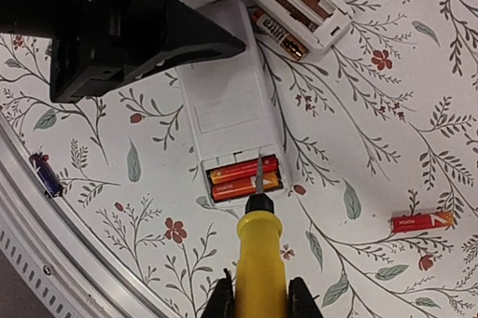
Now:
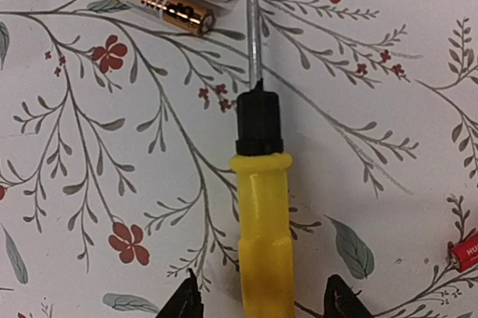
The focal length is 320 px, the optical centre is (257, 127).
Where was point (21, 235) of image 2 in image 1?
[145, 148]
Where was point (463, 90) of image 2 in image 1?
[434, 136]
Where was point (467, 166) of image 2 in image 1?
[424, 176]
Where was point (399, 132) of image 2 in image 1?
[392, 147]
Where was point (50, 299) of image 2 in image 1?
[153, 195]
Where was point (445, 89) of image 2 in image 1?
[424, 132]
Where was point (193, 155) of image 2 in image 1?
[284, 128]
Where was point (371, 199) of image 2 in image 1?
[368, 176]
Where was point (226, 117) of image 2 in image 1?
[307, 113]
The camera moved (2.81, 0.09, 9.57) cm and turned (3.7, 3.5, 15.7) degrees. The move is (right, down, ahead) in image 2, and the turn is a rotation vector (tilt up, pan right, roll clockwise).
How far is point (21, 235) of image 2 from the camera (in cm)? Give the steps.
Same point in image 1: (145, 148)
Lens distortion: too large to triangulate
Depth by eye ≈ 11.7 cm
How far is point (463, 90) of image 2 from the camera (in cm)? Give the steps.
Same point in image 1: (434, 136)
Lens distortion: too large to triangulate
Depth by eye ≈ 9.9 cm
